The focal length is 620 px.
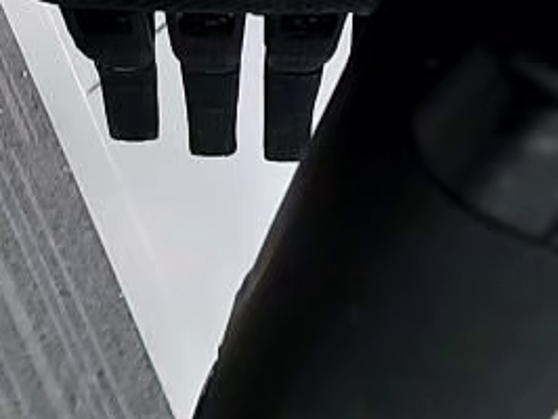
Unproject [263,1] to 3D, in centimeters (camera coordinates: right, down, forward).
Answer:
(-0.2, -2.6, 7.8)

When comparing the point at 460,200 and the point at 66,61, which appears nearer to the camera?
the point at 460,200

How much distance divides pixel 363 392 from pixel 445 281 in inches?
0.50

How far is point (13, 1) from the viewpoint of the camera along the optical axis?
0.610 meters

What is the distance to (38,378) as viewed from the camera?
60.1 cm

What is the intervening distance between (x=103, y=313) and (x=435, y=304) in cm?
63.9

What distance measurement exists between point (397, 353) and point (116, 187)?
22.38 inches

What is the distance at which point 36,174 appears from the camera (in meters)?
0.628

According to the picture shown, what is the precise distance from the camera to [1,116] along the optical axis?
24.21 inches

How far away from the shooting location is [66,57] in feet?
1.882

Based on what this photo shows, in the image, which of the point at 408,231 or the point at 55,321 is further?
the point at 55,321

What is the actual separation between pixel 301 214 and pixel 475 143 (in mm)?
16

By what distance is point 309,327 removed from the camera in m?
0.053

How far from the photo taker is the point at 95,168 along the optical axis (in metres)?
0.609

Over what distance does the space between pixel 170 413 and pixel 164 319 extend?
129mm

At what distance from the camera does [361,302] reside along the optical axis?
0.164ft

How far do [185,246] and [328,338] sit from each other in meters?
0.493

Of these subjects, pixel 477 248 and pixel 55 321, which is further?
pixel 55 321

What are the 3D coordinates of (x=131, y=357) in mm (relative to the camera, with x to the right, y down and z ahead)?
(-157, 155, 660)

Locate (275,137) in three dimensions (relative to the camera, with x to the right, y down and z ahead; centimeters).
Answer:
(-0.1, -1.9, 15.9)

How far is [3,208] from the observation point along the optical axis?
0.604 meters
